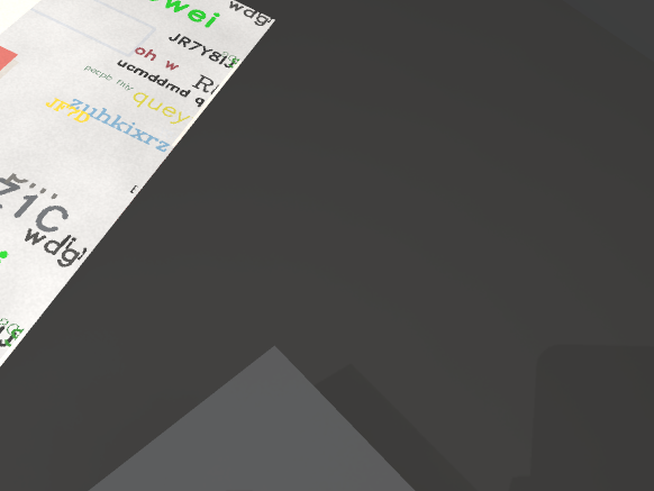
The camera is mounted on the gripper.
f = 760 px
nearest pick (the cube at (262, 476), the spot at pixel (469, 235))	cube at (262, 476)
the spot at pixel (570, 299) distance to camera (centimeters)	23.0
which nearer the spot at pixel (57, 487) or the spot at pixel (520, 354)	spot at pixel (57, 487)
